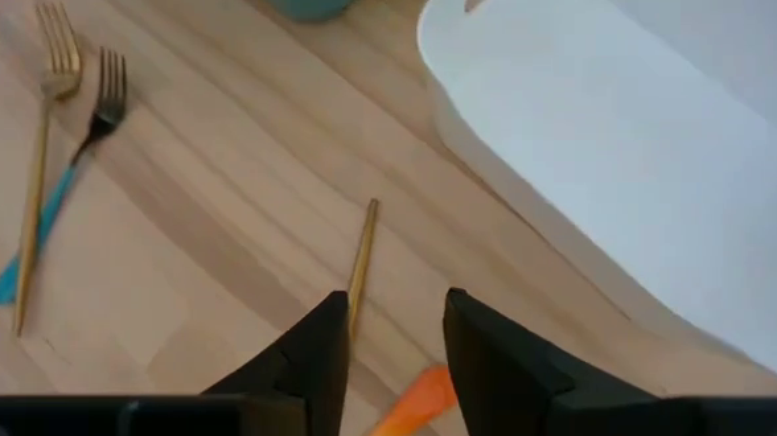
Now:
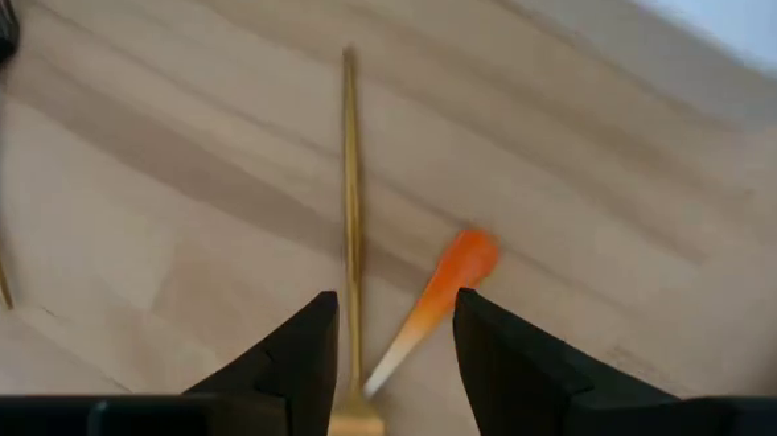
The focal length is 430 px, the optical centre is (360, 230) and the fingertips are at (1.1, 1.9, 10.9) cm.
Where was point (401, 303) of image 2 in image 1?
[368, 417]
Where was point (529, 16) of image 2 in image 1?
[515, 213]
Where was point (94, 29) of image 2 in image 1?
[183, 132]
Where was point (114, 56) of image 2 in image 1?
[191, 155]
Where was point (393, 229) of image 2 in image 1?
[375, 350]
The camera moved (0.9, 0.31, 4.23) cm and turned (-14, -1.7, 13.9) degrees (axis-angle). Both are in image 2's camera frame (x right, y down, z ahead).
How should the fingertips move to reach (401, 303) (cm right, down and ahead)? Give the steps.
In image 1: (368, 417)
Lens distortion: small
With the camera's turn undone = (368, 417) rotated by (14, 1.7, -13.9) degrees = (409, 295)
Shift in x = 409 - 401 = 8 px, too small to triangulate
Estimated depth ≈ 20.0 cm
Right of the camera = (x - centre x) · depth / focal length = (401 - 360) · 20.0 / 430 = 1.9 cm
Down from the camera = (y - centre y) · depth / focal length = (303 - 230) · 20.0 / 430 = 3.4 cm
Offset = (right, down, depth) - fingertips = (1.9, 3.4, 20.0) - (1.1, 1.9, 10.9) = (0.8, 1.5, 9.1) cm
Between the fingers? no
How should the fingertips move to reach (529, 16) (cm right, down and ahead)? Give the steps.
In image 1: (515, 213)
Lens distortion: small
With the camera's turn undone = (515, 213) rotated by (14, 1.7, -13.9) degrees = (516, 63)
Shift in y = 63 - 16 = 47 px
Pixels from centre = 63 - 230 = -167 px
Depth = (focal length · move down - pixels from centre · move ahead) / shift = (430 · 0.31 - (-167) · 4.23) / 47 = (133.3 - (-706.41)) / 47 = 839.71 / 47 = 17.9 cm
Right of the camera = (x - centre x) · depth / focal length = (529 - 360) · 17.9 / 430 = 7.0 cm
Down from the camera = (y - centre y) · depth / focal length = (16 - 230) · 17.9 / 430 = -8.9 cm
Offset = (right, down, depth) - fingertips = (7.0, -8.9, 17.9) - (1.1, 1.9, 10.9) = (5.9, -10.8, 7.0) cm
Between the fingers? no
